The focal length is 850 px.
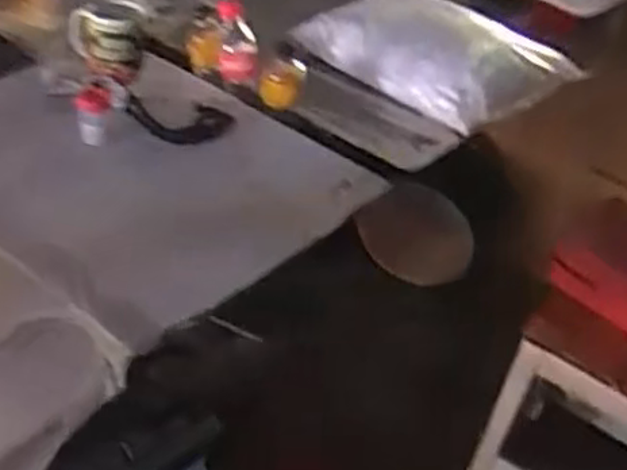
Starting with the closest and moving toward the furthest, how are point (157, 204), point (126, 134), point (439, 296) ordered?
1. point (157, 204)
2. point (126, 134)
3. point (439, 296)

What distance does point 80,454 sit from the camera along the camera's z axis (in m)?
1.446

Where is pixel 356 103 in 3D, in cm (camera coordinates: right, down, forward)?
(5.7, -18.5, 122.8)

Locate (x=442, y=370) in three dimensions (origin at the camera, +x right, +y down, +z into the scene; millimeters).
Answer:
(335, 360, 2257)

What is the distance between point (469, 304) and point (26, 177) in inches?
50.82

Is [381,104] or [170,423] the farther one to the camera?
[170,423]

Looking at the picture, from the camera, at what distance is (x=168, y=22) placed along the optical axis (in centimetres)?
132.3

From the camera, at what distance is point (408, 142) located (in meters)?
1.232

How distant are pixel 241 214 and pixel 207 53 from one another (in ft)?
1.193

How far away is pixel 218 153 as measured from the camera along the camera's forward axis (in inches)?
45.51

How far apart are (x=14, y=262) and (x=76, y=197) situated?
5.74 inches

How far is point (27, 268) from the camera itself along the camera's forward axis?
94.2cm

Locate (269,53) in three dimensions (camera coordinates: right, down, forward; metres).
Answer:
(-0.062, -0.245, 1.171)

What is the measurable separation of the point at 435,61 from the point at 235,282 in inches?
19.95

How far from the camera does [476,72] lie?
1.253m

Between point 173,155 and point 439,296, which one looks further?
point 439,296

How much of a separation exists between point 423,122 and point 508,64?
15.2 cm

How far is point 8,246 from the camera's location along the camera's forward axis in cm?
95.9

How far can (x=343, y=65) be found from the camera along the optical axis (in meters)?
1.315

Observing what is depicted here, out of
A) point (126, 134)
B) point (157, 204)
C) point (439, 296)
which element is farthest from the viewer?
point (439, 296)

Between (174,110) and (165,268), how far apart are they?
335 mm

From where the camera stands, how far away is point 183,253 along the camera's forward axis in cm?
95.8

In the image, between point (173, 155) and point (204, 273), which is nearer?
point (204, 273)
